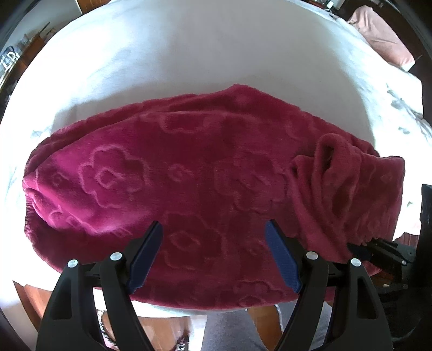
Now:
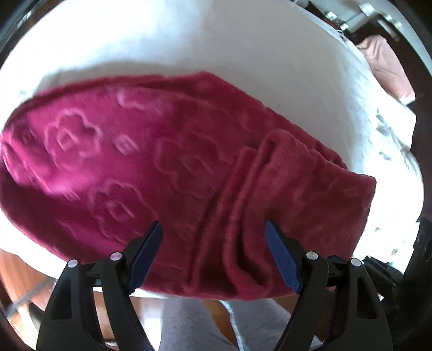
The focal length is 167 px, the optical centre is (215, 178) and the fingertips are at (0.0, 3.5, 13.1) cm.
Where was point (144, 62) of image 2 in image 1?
[172, 83]
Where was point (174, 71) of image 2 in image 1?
[206, 88]
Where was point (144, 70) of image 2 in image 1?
[174, 91]
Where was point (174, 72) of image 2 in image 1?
[205, 89]
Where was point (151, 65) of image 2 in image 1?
[180, 85]
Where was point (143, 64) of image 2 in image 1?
[170, 85]
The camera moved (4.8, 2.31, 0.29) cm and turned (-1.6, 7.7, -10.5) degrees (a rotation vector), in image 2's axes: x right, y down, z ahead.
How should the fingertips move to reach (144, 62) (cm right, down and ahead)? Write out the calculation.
In image 1: (172, 83)
Lens distortion: too large to triangulate
Estimated depth ~ 20.8 cm
Right of the camera ~ -11.6 cm
Down from the camera ~ -19.1 cm
From the fingertips = (right, down, depth) - fingertips = (-11.6, -19.1, 20.8) - (0.0, 3.5, 13.1) = (-11.6, -22.6, 7.7) cm
Would closing now pinch that exact spot? no
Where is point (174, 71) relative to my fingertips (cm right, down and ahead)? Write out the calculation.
In image 1: (206, 88)
Lens distortion: too large to triangulate
Estimated depth ~ 22.1 cm
Right of the camera ~ -6.5 cm
Down from the camera ~ -17.0 cm
From the fingertips = (right, down, depth) - fingertips = (-6.5, -17.0, 22.1) - (0.0, 3.5, 13.1) = (-6.5, -20.5, 9.0) cm
Would closing now pinch that exact spot? no
